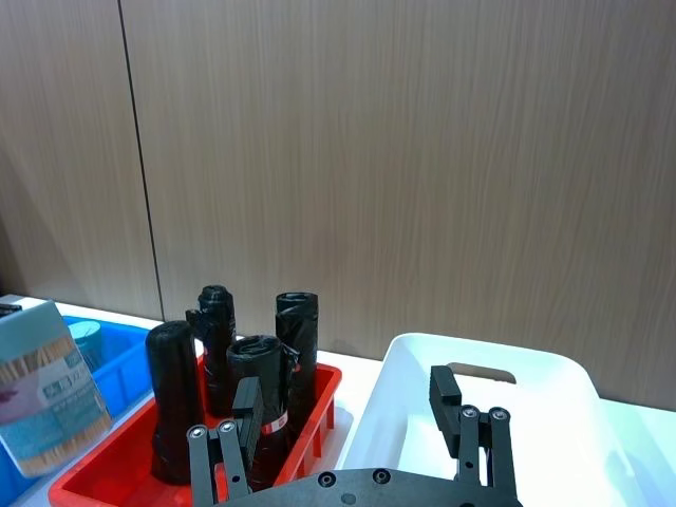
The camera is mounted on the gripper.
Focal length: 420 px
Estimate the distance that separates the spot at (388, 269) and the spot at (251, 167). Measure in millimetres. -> 247 mm
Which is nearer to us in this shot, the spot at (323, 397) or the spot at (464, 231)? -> the spot at (323, 397)
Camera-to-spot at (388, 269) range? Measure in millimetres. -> 593 mm
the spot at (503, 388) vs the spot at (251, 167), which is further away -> the spot at (251, 167)
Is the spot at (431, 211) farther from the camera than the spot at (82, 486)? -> yes
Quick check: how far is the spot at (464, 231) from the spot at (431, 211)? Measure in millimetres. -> 50 mm
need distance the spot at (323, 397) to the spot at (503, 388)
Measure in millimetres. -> 204 mm
